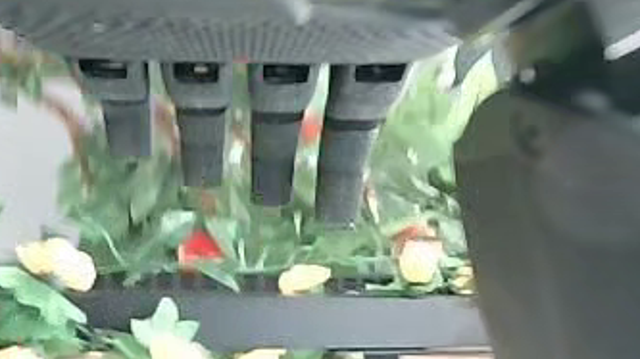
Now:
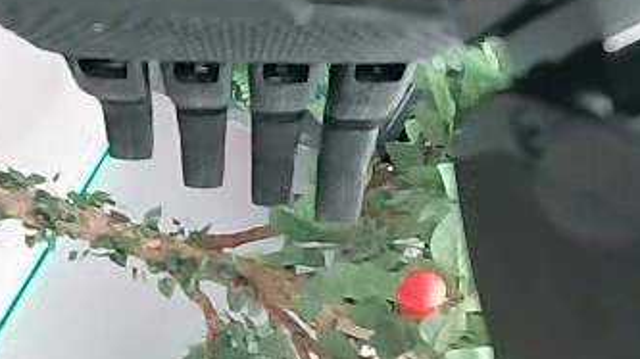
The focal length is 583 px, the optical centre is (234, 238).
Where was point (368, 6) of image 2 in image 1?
on the gripper
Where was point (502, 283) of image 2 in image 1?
on the gripper
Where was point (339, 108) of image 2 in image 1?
on the gripper
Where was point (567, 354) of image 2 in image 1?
on the gripper
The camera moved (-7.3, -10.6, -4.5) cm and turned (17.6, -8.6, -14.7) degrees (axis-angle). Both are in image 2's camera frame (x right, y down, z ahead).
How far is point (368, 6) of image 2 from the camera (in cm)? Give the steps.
In image 1: it moves with the camera, so can't triangulate
Estimated depth ≈ 5.9 cm
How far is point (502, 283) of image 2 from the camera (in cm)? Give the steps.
In image 1: it moves with the camera, so can't triangulate
Estimated depth ≈ 8.2 cm
